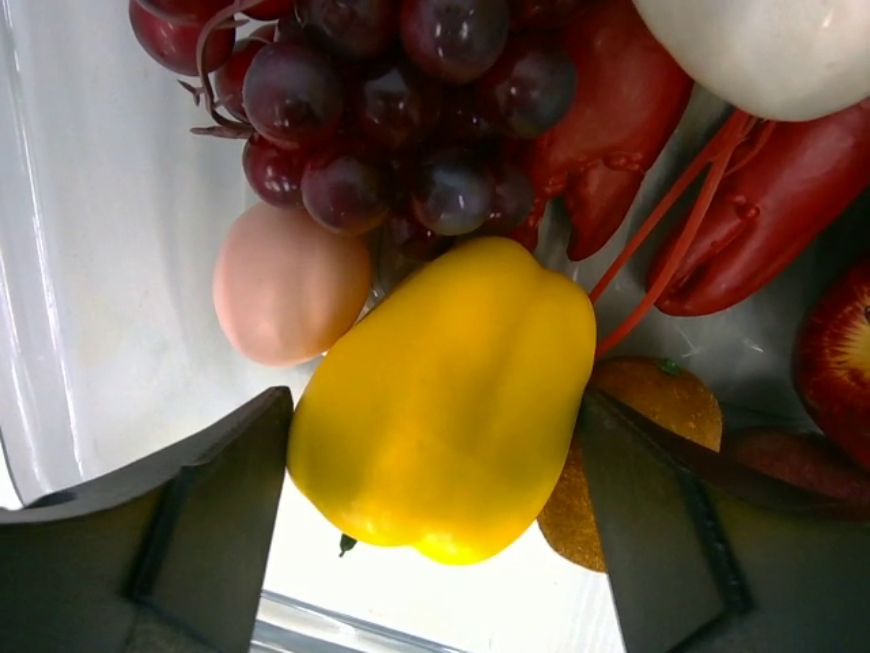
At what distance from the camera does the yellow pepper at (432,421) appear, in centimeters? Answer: 11.6 centimeters
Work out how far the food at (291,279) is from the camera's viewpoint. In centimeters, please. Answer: 14.9 centimeters
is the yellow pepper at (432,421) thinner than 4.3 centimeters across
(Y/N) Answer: N
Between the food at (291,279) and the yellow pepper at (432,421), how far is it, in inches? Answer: 2.4 inches
